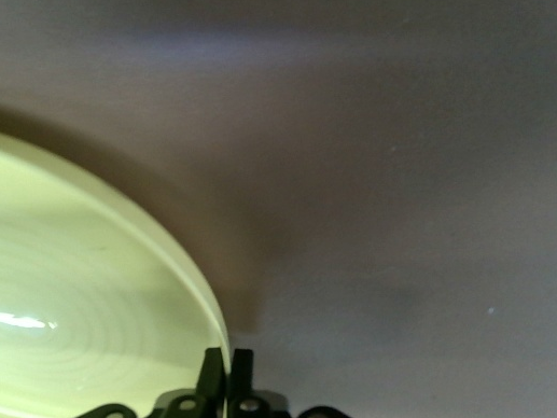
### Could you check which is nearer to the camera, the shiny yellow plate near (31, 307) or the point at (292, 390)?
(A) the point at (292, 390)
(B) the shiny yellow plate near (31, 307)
B

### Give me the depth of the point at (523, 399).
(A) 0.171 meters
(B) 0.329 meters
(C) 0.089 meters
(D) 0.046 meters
A

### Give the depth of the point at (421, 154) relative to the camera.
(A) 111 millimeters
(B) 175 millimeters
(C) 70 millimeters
A

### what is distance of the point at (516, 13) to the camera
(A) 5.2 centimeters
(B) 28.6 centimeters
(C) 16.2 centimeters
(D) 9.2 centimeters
D

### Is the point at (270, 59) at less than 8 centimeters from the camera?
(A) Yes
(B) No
B

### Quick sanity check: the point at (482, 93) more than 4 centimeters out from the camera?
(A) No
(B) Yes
B

